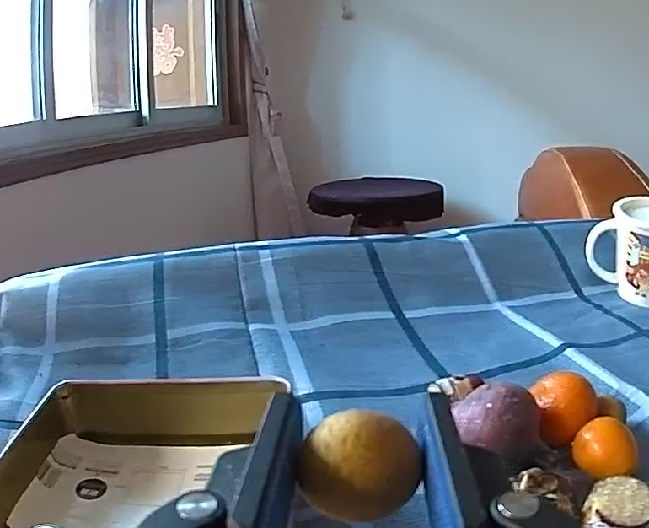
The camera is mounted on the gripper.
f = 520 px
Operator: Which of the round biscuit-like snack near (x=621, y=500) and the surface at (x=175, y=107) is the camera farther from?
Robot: surface at (x=175, y=107)
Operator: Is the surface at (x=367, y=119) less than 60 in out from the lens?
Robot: no
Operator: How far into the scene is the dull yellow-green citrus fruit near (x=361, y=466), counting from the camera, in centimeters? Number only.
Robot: 9.7
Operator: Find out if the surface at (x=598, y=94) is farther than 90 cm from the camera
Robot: yes
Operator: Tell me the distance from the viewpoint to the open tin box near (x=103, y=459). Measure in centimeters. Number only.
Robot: 27.5
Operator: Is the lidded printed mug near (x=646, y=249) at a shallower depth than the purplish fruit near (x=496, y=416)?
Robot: no
